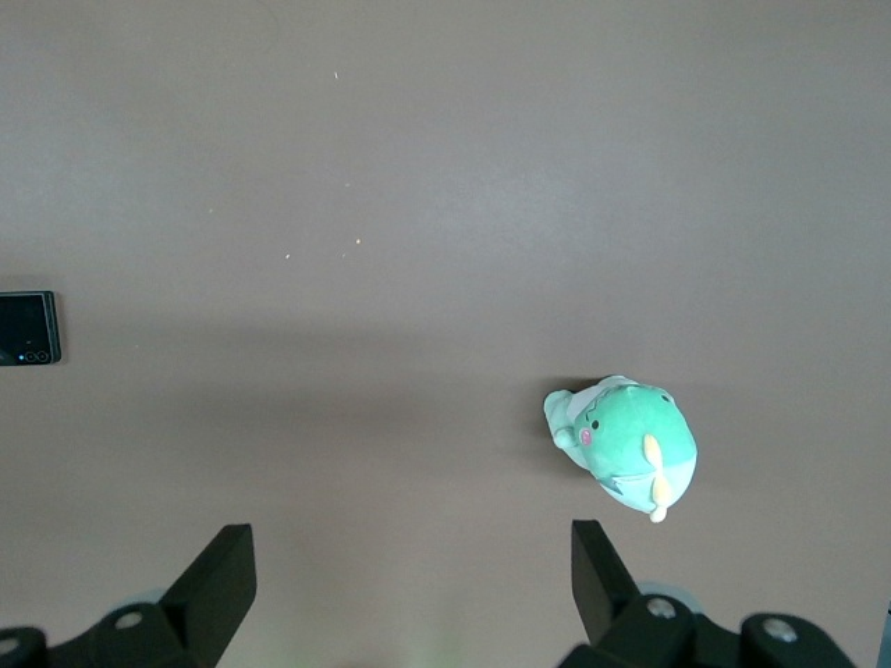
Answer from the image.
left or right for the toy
The toy? right.
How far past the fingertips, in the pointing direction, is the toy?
29.3 centimetres in the pointing direction.
